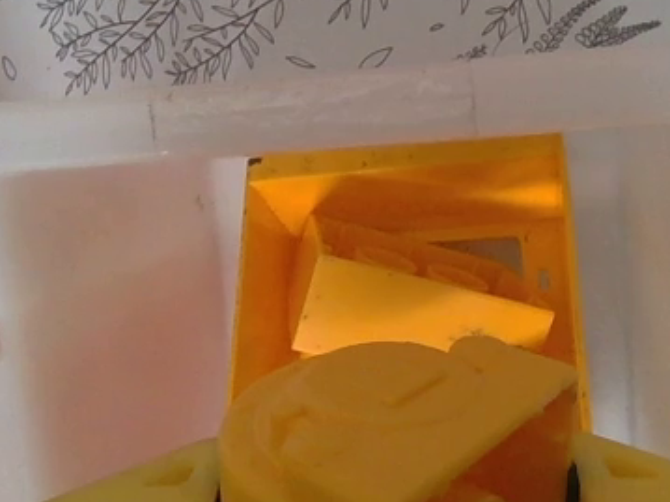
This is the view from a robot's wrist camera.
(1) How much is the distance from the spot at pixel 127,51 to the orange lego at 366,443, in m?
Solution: 0.144 meters
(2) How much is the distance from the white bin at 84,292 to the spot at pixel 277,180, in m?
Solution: 0.041 meters
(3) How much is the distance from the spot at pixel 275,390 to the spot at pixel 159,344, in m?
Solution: 0.080 meters
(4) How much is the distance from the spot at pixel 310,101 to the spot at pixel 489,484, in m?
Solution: 0.053 meters
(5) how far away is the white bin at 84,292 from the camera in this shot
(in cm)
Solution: 12.9 centimeters
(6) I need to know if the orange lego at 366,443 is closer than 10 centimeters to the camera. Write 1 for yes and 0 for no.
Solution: 1
